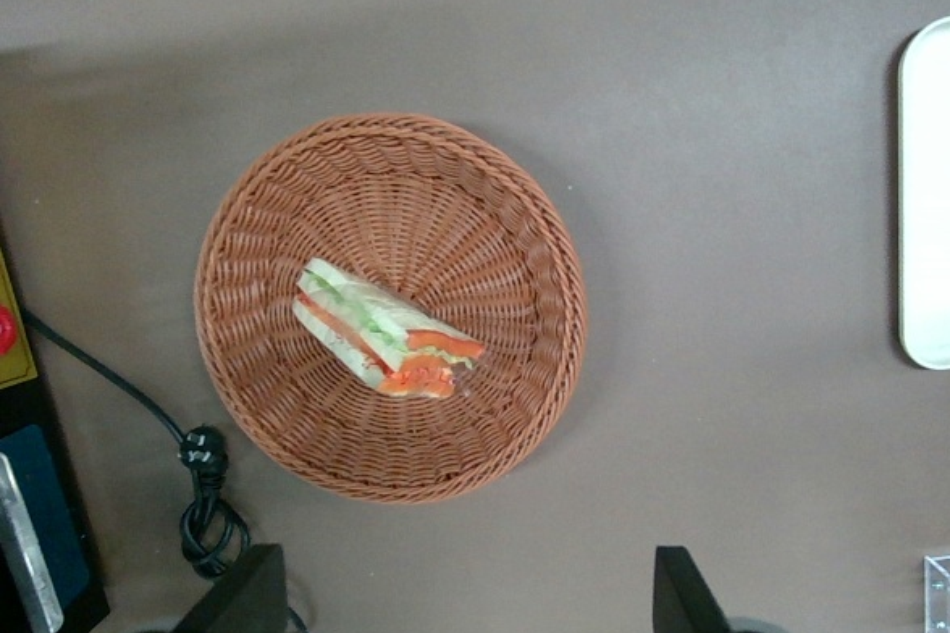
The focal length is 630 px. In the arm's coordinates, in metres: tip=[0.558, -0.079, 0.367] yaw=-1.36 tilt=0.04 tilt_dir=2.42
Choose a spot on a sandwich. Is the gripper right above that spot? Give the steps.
Sandwich: pixel (388, 343)
Spot straight below the gripper: (518, 335)
Offset right in the picture ≈ -0.080 m
Offset up in the picture ≈ 0.014 m
Picture right, in the arm's axes = (cos(yaw), sin(yaw)) = (cos(-1.36), sin(-1.36)) = (0.209, -0.978)
Picture up, in the arm's axes = (-sin(yaw), cos(yaw)) = (0.978, 0.209)
Move = offset right × picture right + offset up × picture up = -0.080 × (0.209, -0.978) + 0.014 × (0.978, 0.209) = (-0.003, 0.081) m
Goal = tip + move = (0.558, -0.079) + (-0.003, 0.081) = (0.555, 0.002) m
Distance to move = √((-0.003)² + 0.081²) = 0.081 m
Lined up (within 0.02 m)? 0.081 ≥ 0.02, so no
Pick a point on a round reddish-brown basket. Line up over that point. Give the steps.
Round reddish-brown basket: pixel (259, 201)
Spot straight below the gripper: (518, 335)
Offset right in the picture ≈ -0.188 m
Offset up in the picture ≈ 0.108 m
Picture right, in the arm's axes = (cos(yaw), sin(yaw)) = (cos(-1.36), sin(-1.36)) = (0.209, -0.978)
Picture up, in the arm's axes = (-sin(yaw), cos(yaw)) = (0.978, 0.209)
Move = offset right × picture right + offset up × picture up = -0.188 × (0.209, -0.978) + 0.108 × (0.978, 0.209) = (0.066, 0.206) m
Goal = tip + move = (0.558, -0.079) + (0.066, 0.206) = (0.624, 0.127) m
Distance to move = √(0.066² + 0.206²) = 0.216 m
Already lined up (within 0.02 m)? 0.216 ≥ 0.02, so no
